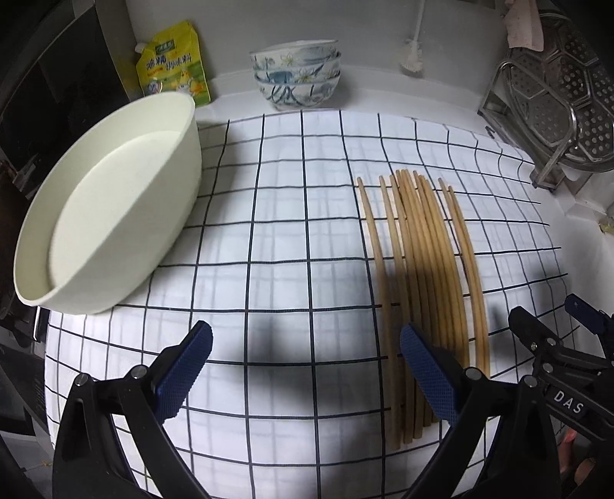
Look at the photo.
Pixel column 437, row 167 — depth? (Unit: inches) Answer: In this image, the depth of pixel column 437, row 167 is roughly 9.3 in.
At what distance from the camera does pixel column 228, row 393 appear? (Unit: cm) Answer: Pixel column 228, row 393 appears at a camera distance of 13.8 cm.
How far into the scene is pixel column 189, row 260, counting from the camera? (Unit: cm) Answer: Measured from the camera, pixel column 189, row 260 is 18.5 cm away.
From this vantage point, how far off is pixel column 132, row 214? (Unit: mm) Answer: In camera coordinates, pixel column 132, row 214 has a depth of 116 mm.
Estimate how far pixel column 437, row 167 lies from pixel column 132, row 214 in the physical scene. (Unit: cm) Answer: In the real scene, pixel column 132, row 214 and pixel column 437, row 167 are separated by 30.2 cm, point to point.
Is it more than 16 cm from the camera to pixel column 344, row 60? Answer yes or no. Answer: yes
